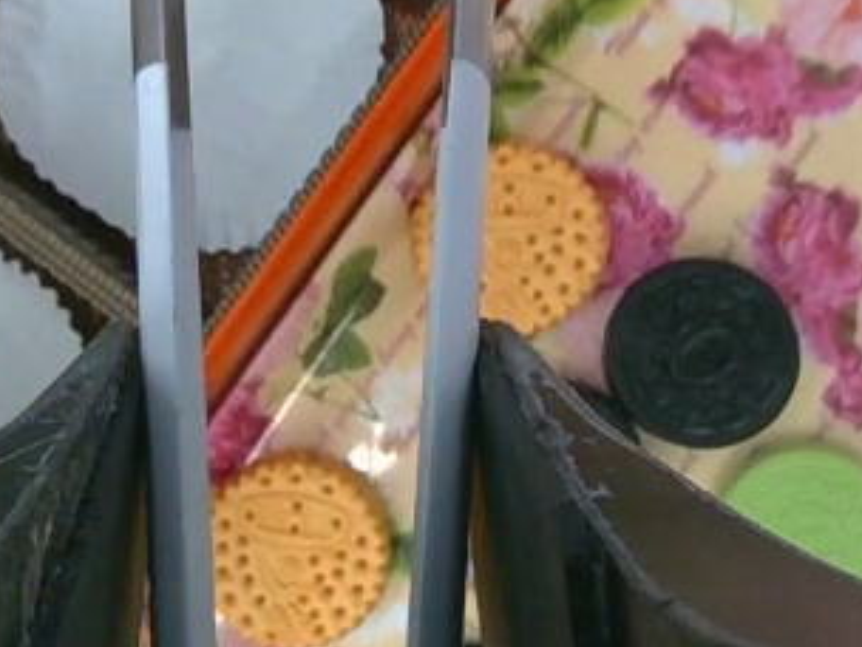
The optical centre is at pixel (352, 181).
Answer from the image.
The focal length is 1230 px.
Operator: How is the black cookie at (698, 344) positioned relative to the camera? Give its x, y, z in mm, where the axes are x right, y down, z forward.
Robot: (83, 39, 294)
